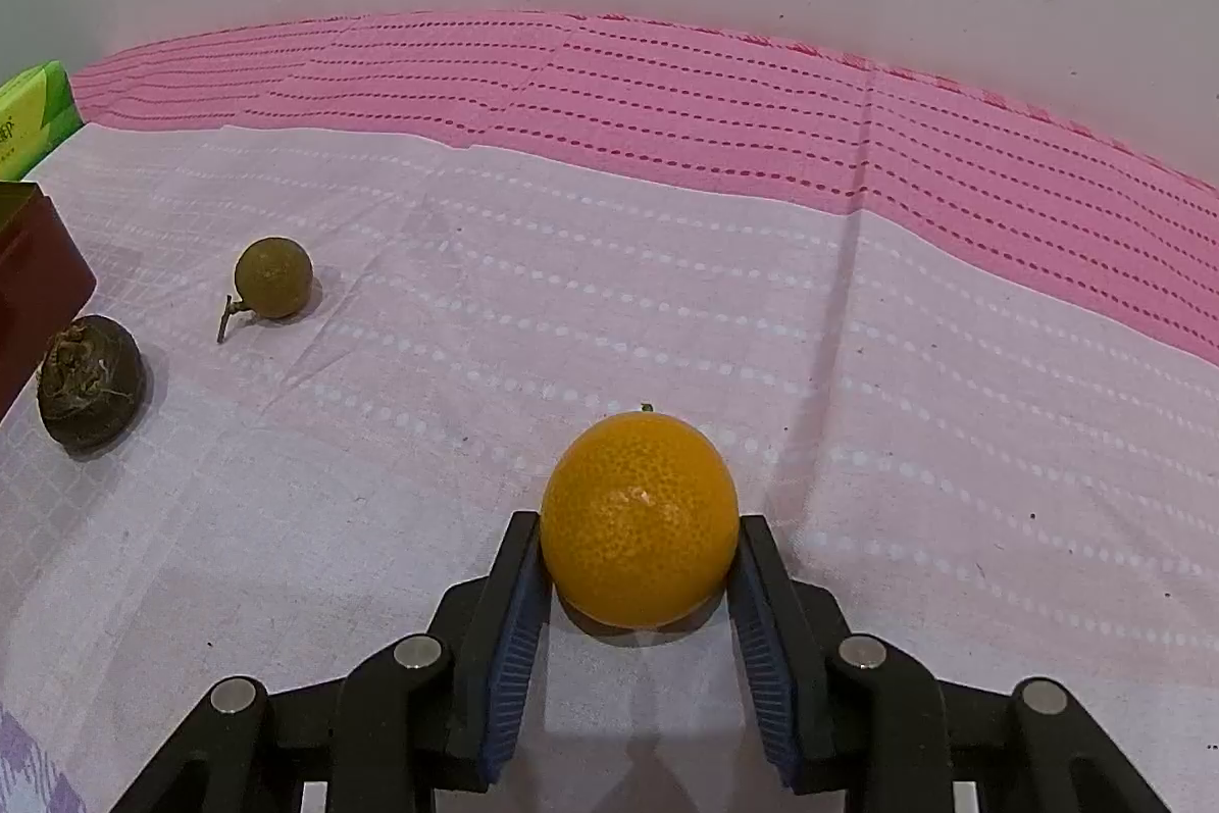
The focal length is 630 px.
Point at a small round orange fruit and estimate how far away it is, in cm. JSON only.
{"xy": [638, 526], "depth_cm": 10.0}
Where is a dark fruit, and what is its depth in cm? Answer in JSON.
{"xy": [274, 268], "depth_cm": 15.9}
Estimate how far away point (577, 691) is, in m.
0.11
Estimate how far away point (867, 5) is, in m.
0.26
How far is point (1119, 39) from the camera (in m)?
0.22
